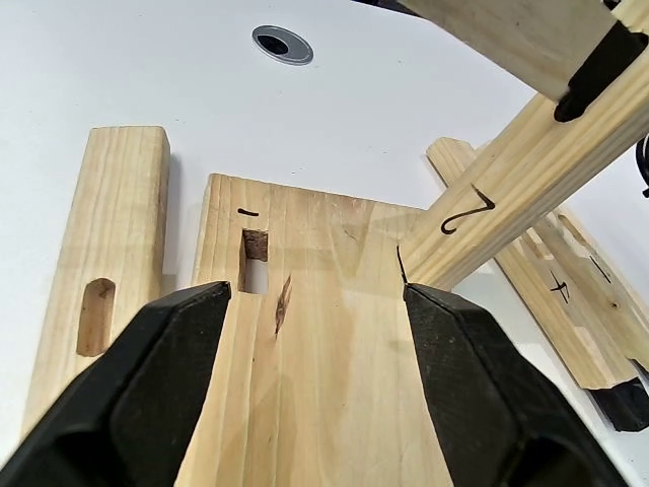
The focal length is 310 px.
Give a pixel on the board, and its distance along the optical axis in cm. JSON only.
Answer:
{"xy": [325, 346], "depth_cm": 14.2}

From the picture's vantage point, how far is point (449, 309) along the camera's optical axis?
0.070m

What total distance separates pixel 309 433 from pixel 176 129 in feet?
0.660

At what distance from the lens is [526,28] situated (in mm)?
92

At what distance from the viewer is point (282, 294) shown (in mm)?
148

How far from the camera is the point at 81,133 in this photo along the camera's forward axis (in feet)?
0.597

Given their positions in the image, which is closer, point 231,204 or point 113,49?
point 231,204

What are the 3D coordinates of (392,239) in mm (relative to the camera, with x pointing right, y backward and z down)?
(42, -186, -15)

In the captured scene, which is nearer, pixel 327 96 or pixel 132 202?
pixel 132 202

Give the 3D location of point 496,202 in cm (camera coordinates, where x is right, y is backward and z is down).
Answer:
(7.8, -14.0, -2.8)

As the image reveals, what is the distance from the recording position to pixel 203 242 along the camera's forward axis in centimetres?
15.0

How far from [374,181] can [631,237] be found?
31.5 cm

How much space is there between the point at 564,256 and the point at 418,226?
0.144 metres

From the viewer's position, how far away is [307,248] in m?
0.165

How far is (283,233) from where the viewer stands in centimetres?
16.3

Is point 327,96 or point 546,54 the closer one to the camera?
point 546,54

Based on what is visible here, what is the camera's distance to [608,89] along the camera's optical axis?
10.3cm

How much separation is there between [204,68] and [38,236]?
0.177 meters
